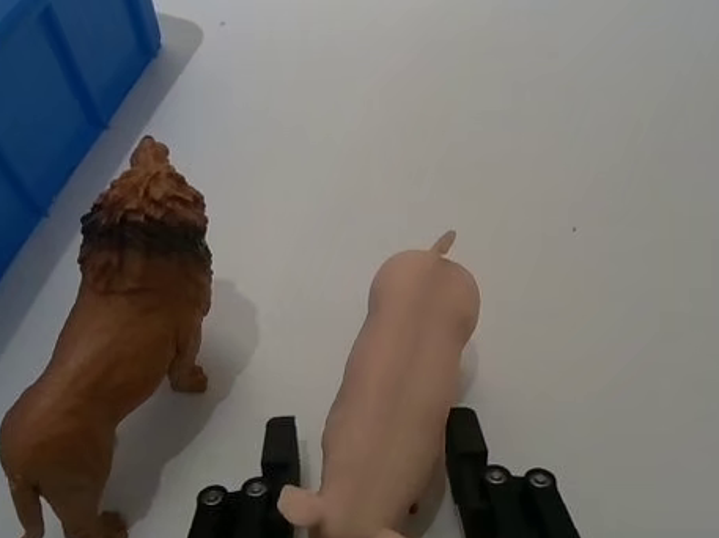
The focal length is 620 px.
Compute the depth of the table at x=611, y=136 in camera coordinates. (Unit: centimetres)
25.4 cm
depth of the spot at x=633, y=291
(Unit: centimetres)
21.2 cm
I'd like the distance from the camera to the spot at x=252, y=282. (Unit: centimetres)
21.3 cm
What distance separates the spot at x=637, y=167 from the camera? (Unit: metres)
0.245 m
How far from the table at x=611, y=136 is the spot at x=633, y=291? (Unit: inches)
3.0 in
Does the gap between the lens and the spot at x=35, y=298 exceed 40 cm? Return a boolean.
false
